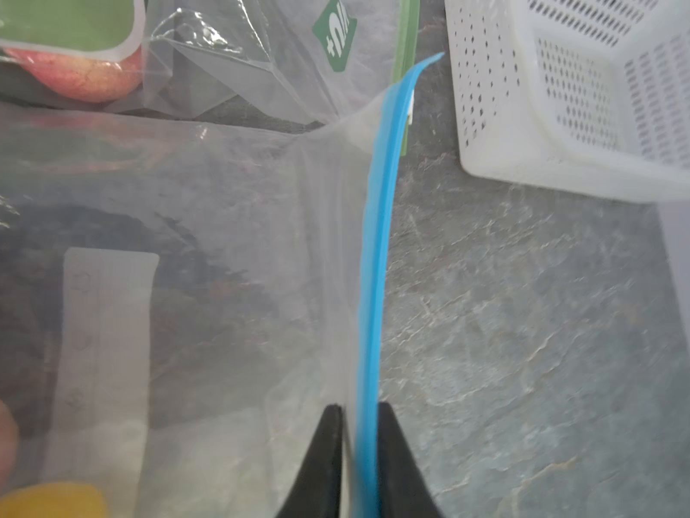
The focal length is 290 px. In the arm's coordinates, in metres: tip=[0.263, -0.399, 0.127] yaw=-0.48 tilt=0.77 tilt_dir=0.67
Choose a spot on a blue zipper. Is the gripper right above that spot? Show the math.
Blue zipper: at (374, 269)
Where the gripper would land: (291, 371)
Error right in the image ~ -0.006 m, ignoring height (the point only appears right of the landing spot because of the viewpoint)
Error up in the image ~ 0.042 m
Image right, in the arm's axes = (cos(yaw), sin(yaw)) = (cos(-0.48), sin(-0.48)) = (0.887, -0.462)
Image up, in the arm's axes = (-sin(yaw), cos(yaw)) = (0.462, 0.887)
Move = error right * image right + error up * image up = -0.006 * (0.887, -0.462) + 0.042 * (0.462, 0.887) = (0.014, 0.040) m
Target = tip + move = (0.263, -0.399) + (0.014, 0.040) = (0.277, -0.359) m
Length of the move = sqrt(0.014**2 + 0.040**2) = 0.042 m
Lined up (within 0.02 m)? 0.042 >= 0.02, so no
